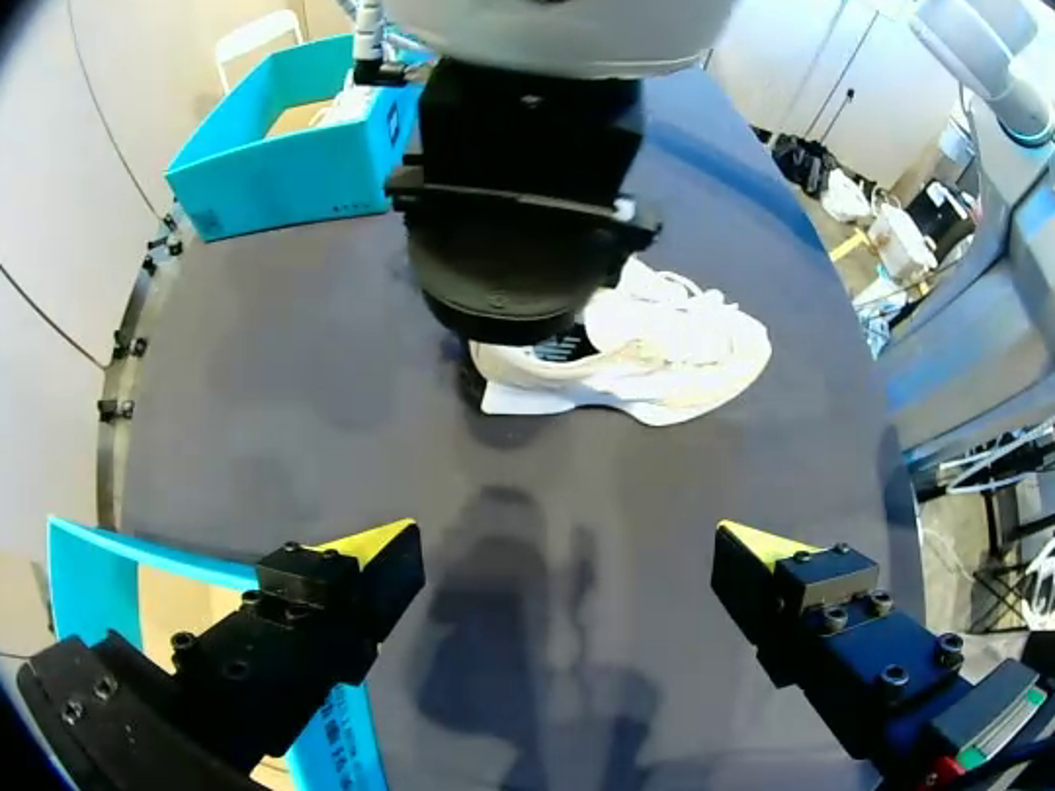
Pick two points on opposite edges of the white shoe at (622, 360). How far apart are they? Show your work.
True size ≈ 20.5 cm
Endpoints: (522, 413), (728, 305)
Apparent size = √((728 - 522)² + (413 - 305)²) = 233 px
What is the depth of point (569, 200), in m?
0.130
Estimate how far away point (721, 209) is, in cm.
54.0
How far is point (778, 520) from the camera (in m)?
0.355
